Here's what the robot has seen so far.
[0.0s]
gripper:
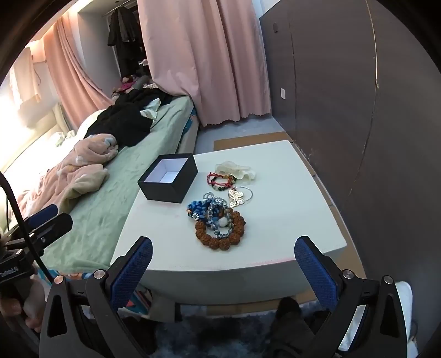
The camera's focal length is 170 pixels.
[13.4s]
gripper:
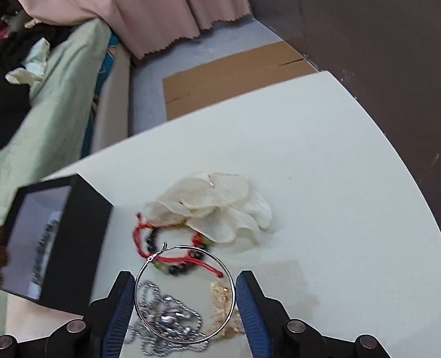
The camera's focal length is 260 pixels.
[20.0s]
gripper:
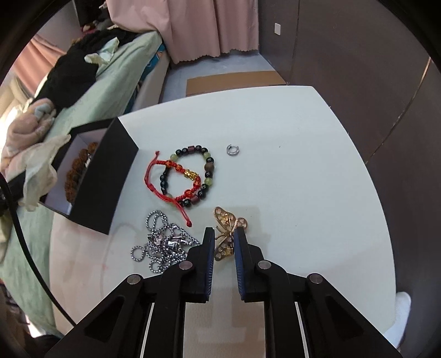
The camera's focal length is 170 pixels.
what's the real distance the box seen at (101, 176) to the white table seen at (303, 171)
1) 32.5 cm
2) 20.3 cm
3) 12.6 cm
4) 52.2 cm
2
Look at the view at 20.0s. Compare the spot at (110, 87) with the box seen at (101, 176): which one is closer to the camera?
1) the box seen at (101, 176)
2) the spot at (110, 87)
1
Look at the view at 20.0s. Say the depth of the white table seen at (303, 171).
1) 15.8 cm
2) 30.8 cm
1
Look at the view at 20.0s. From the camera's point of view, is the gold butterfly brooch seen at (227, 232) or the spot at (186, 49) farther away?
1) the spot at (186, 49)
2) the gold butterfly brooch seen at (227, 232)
1
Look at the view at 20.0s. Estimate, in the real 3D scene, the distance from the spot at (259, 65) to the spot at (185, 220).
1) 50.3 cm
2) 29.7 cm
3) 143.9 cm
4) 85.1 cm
3
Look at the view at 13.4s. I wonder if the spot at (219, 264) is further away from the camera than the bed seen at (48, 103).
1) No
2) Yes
1
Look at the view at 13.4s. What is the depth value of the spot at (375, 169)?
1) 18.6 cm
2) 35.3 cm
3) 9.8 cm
1
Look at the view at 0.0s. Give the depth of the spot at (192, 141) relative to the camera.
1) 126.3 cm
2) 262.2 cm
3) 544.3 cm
1
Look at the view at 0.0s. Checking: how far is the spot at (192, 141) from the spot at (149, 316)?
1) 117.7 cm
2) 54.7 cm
1
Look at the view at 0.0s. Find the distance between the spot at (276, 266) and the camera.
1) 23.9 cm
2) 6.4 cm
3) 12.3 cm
1
